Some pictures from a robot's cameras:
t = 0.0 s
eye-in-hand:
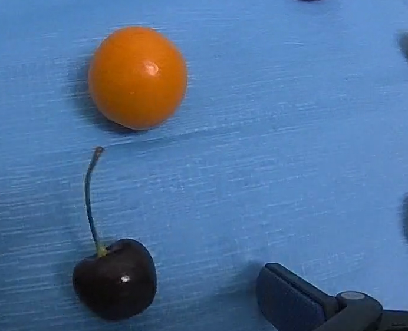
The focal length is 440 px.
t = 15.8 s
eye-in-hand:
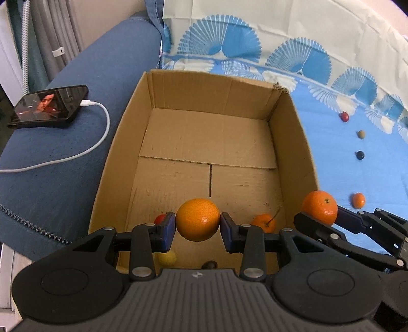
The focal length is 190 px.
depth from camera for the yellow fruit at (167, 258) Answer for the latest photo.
9.6in.
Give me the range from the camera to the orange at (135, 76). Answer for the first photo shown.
5.8in.
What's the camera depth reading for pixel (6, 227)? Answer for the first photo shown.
5.5in.
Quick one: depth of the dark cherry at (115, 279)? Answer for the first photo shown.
5.0in.
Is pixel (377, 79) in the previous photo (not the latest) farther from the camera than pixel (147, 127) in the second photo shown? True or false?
False.
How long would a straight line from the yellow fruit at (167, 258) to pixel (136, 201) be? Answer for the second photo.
4.2in.
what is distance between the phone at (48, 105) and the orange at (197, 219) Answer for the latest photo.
10.5in.
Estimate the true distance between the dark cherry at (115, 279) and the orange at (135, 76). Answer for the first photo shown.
2.7in.
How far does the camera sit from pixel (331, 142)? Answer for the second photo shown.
17.0in.
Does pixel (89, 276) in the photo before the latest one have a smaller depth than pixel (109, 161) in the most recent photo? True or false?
True.
